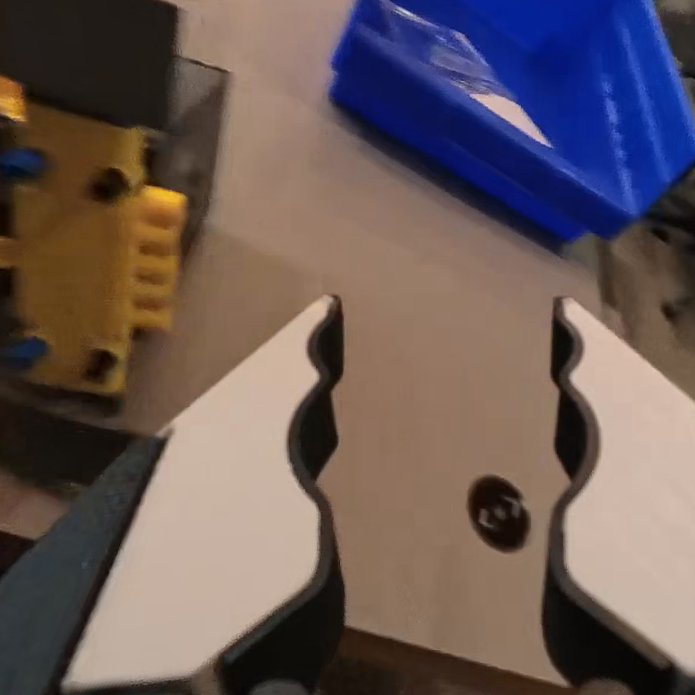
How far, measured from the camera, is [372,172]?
355 mm

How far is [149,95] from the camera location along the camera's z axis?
13.5cm

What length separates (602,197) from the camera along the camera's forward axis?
0.356 metres

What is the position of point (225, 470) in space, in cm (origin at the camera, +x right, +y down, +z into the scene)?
(-1.6, 1.7, 9.1)

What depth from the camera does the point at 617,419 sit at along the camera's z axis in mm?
91

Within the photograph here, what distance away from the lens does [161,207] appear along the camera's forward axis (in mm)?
178

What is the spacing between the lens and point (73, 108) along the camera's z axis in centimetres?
13.9

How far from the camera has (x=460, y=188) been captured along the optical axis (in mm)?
389

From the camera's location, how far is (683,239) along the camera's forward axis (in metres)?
2.314

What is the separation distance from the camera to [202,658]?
66mm
